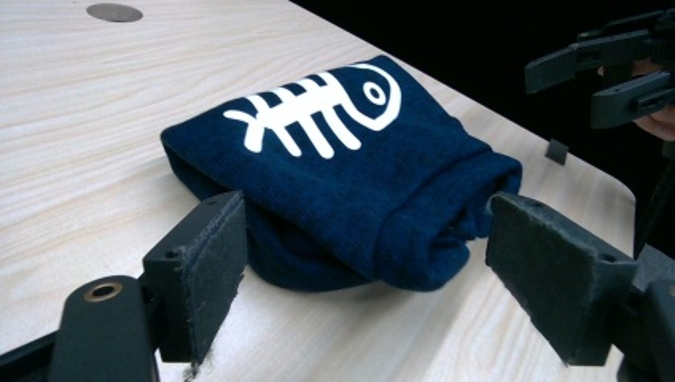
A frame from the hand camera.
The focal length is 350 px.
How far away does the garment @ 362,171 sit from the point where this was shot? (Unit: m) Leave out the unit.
0.208
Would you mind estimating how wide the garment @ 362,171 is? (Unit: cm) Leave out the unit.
15.8
